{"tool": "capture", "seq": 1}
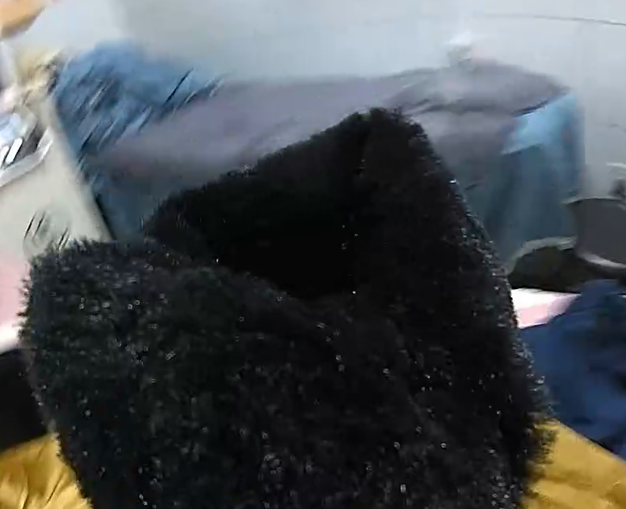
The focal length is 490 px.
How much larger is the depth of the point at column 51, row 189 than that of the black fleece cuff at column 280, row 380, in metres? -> 1.24
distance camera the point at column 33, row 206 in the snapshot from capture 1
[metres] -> 1.25
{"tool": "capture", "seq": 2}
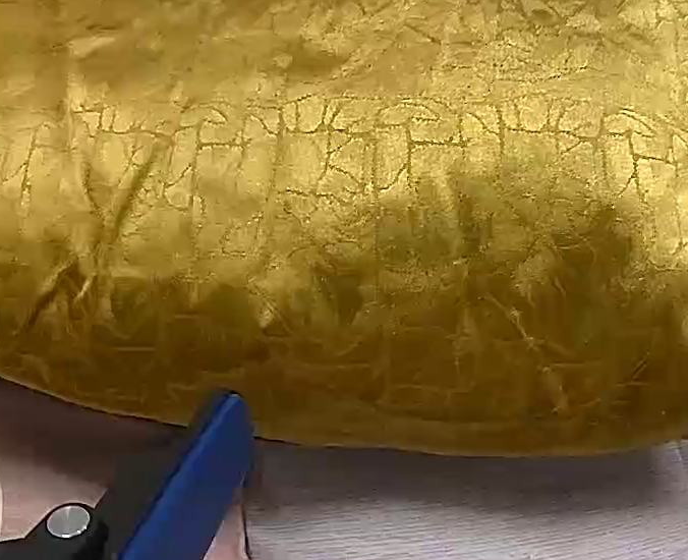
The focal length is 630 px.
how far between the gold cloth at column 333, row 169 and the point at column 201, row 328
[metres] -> 0.06
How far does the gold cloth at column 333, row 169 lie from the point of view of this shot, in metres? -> 0.18
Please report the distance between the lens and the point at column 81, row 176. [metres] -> 0.20
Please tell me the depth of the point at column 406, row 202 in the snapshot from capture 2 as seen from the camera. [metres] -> 0.18
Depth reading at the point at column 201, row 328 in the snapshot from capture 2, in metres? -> 0.18
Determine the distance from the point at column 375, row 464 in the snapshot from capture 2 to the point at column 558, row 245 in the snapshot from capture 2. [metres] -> 0.15
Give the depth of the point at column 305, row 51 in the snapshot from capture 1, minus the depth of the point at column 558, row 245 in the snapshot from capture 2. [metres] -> 1.68
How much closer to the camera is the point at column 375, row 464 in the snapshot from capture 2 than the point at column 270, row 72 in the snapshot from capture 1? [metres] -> 1.74
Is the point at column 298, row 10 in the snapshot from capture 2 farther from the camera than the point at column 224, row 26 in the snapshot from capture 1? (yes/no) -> No.
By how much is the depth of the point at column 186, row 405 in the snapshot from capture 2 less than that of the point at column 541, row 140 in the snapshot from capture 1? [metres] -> 0.71
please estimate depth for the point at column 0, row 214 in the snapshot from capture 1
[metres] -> 1.17
